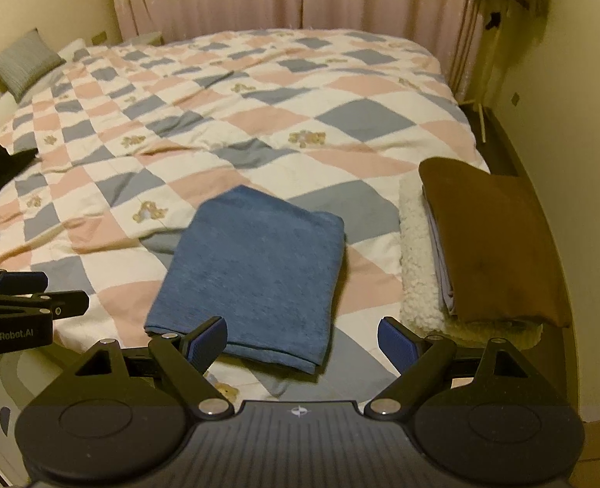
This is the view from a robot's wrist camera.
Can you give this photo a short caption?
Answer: Robot gripper above a bed with folded cloth
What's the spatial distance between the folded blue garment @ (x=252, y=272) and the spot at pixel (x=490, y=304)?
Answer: 28.4 cm
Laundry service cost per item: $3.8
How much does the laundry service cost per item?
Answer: $3.8 per item
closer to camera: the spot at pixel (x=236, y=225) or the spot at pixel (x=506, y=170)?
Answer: the spot at pixel (x=236, y=225)
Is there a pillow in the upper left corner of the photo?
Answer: Yes, a grey pillow is visible there.
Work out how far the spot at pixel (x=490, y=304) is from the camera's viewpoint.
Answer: 24.5 cm
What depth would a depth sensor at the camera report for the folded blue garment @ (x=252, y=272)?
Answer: 37.1 cm
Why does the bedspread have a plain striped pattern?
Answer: It isn't striped; it has a diamond pattern.
